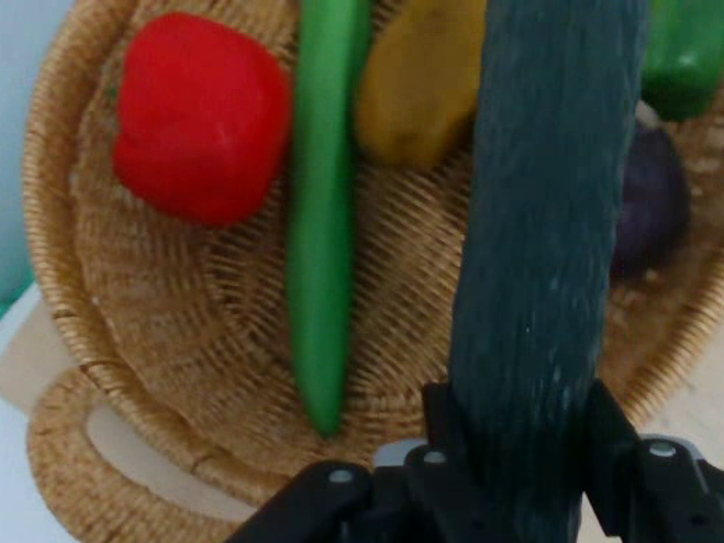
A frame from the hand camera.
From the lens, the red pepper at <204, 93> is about 31 cm away.
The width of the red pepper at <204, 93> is 6 cm.
